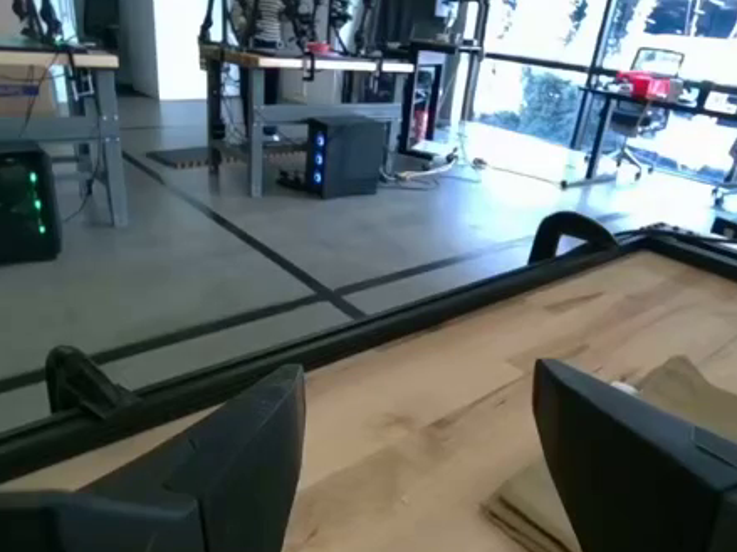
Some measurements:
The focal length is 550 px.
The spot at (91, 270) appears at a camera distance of 2.34 metres.
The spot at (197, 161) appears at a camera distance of 4.09 metres.
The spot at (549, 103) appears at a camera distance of 4.65 metres.
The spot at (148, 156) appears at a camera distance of 4.12 metres.
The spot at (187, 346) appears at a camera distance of 1.89 metres.
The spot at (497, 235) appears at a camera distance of 3.27 metres.
